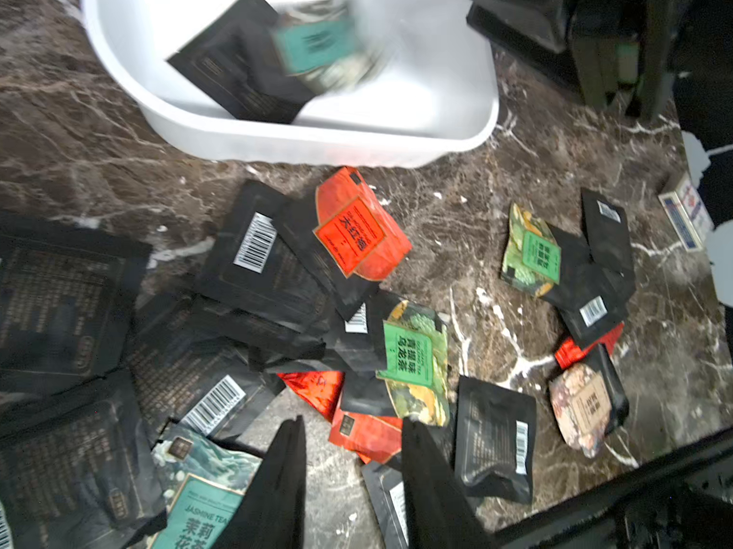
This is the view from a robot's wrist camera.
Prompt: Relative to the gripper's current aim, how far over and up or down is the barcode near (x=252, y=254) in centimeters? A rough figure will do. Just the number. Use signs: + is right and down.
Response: -6, 0

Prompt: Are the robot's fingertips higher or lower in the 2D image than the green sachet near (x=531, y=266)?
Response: lower

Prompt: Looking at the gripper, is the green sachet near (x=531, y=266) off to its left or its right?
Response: right

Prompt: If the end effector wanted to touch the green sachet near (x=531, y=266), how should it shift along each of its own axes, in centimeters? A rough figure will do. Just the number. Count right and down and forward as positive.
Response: 16, 6, 21

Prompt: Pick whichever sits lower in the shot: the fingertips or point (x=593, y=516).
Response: point (x=593, y=516)

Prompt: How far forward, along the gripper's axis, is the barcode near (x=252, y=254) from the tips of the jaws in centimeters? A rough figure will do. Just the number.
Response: 11

